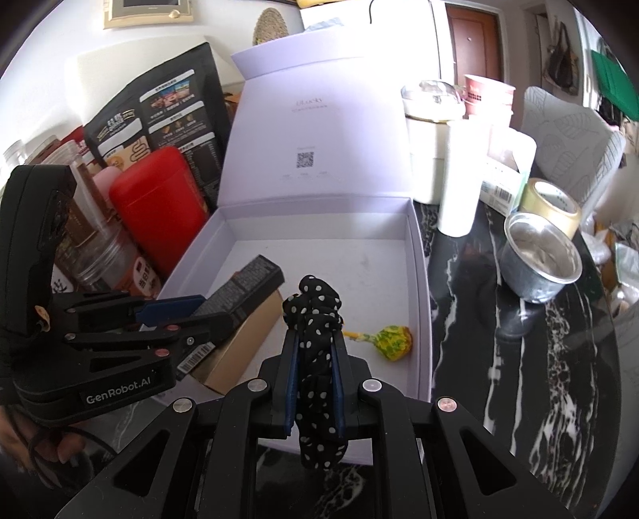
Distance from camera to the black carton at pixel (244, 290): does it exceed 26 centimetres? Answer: No.
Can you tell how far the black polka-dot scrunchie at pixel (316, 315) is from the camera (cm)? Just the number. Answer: 11.5
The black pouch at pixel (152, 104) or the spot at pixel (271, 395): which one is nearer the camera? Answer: spot at pixel (271, 395)
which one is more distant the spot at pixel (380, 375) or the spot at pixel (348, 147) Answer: spot at pixel (348, 147)
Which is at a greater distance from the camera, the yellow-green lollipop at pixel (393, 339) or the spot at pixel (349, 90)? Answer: spot at pixel (349, 90)
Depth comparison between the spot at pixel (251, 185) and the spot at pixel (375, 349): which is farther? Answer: spot at pixel (251, 185)
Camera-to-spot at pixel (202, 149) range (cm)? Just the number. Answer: 27.5
